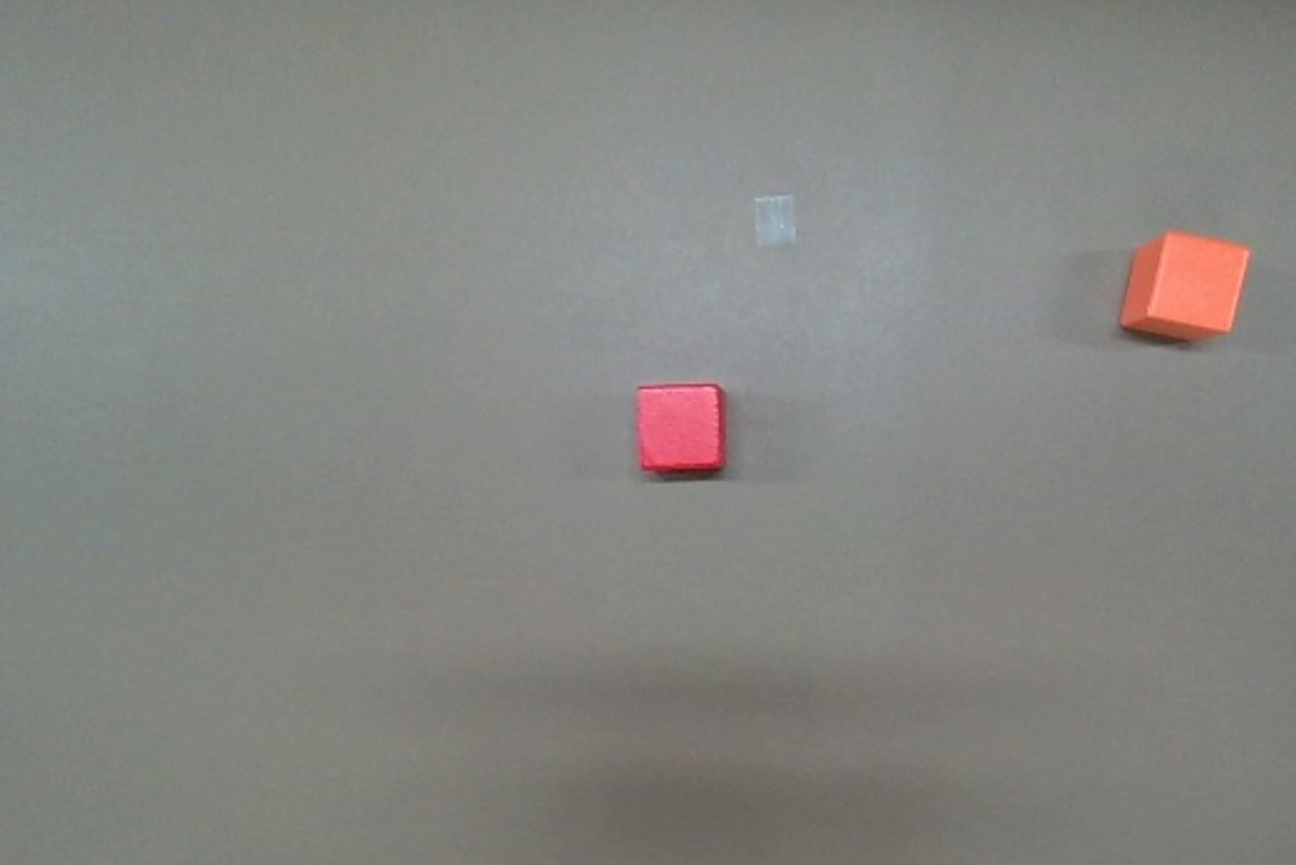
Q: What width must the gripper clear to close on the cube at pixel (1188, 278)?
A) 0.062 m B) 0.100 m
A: A) 0.062 m
